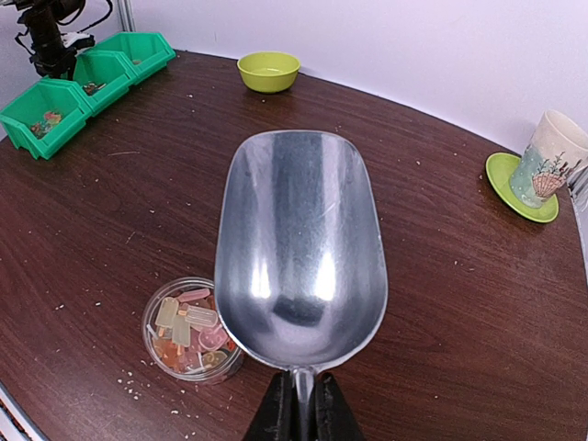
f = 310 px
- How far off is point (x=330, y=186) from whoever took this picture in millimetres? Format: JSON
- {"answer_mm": 128}
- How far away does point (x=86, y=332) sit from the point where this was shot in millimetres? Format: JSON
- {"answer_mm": 257}
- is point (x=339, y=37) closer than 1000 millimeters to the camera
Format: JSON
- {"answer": true}
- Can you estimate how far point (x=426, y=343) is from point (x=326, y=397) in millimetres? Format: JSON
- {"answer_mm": 252}
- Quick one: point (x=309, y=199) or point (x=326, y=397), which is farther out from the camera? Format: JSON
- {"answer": "point (x=309, y=199)"}
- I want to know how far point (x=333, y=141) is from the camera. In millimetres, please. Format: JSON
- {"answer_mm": 130}
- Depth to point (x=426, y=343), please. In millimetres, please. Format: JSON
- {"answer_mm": 280}
